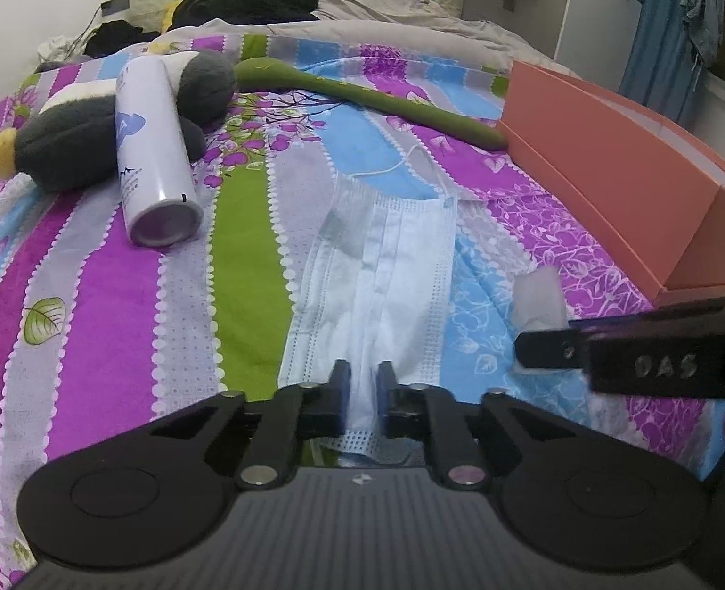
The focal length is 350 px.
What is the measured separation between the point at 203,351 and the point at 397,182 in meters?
0.210

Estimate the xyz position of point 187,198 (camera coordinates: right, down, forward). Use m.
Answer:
(-0.115, -0.063, 0.205)

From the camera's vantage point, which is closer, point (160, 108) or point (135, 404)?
point (135, 404)

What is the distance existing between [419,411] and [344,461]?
50mm

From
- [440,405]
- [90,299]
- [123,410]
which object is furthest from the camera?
[90,299]

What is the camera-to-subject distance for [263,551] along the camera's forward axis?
0.041 metres

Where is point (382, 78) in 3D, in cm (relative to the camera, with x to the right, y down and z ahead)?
(3.4, -36.8, 52.0)

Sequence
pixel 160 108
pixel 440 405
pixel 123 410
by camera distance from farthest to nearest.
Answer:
pixel 160 108 → pixel 123 410 → pixel 440 405

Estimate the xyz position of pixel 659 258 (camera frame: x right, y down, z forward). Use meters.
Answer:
(0.210, -0.025, 0.182)

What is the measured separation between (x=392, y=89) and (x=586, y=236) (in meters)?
0.380

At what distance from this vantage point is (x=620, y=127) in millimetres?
198

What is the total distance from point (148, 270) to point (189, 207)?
51mm

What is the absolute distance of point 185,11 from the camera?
0.674 meters

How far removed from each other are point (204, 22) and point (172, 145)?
794 mm

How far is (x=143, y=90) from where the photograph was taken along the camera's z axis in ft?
0.719

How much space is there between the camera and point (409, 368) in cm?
16.2

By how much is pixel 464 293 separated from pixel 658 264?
0.152m

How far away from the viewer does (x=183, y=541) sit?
39 mm

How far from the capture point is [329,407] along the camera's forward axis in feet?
0.320

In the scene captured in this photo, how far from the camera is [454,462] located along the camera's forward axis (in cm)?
6.3

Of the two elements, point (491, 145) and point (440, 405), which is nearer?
point (440, 405)

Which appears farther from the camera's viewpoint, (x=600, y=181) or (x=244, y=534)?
(x=600, y=181)

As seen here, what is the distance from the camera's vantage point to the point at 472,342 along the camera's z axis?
18.4 cm
